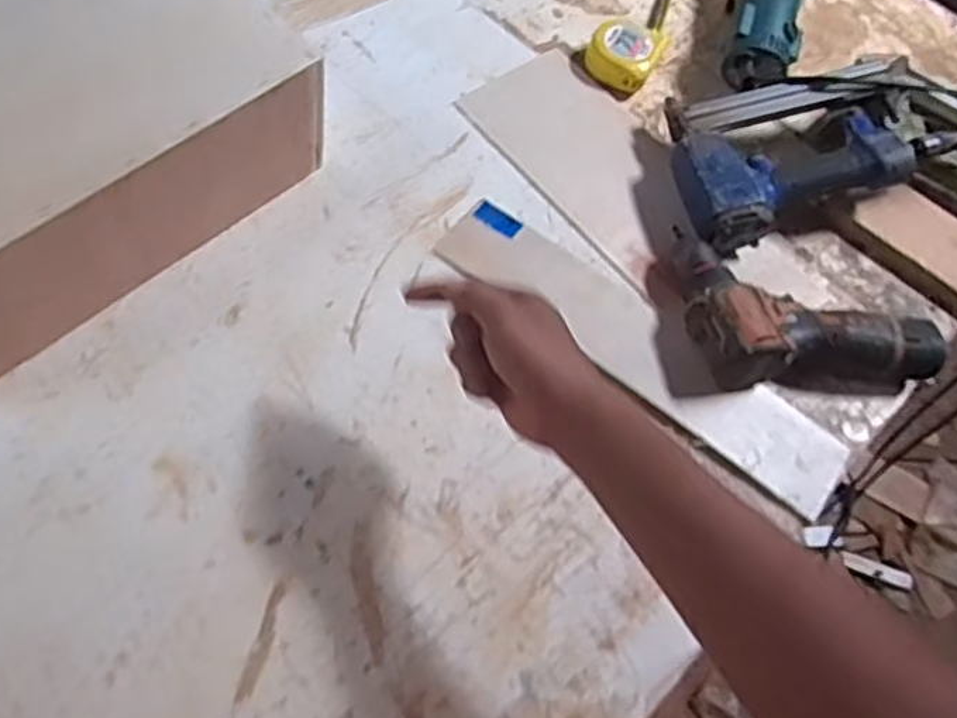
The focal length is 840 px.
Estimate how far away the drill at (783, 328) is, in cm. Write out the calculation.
Endpoints: (671, 262), (947, 359)
Actual span ≈ 25.2 cm
Span in pixels = sqrt((947 - 671)^2 + (359 - 262)^2) = 293 px
Depth = focal length * actual span / span in pixels = 840 * 25.2 / 293 = 72.2 cm
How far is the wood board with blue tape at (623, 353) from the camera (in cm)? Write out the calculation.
Endpoints: (461, 219), (833, 487)
Actual span ≈ 39.2 cm
Span in pixels = sqrt((833 - 461)^2 + (487 - 219)^2) = 458 px
Depth = focal length * actual span / span in pixels = 840 * 39.2 / 458 = 71.9 cm
